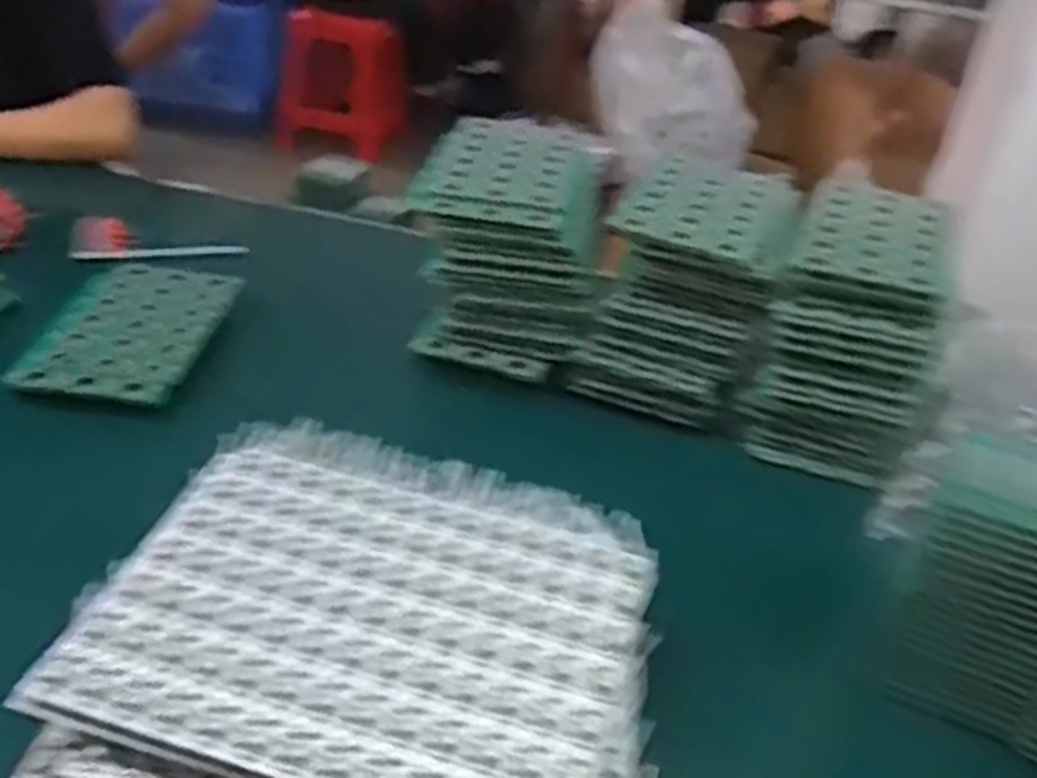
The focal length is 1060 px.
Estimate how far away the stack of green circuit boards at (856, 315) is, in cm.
91.8
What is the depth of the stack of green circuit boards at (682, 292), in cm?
95.3
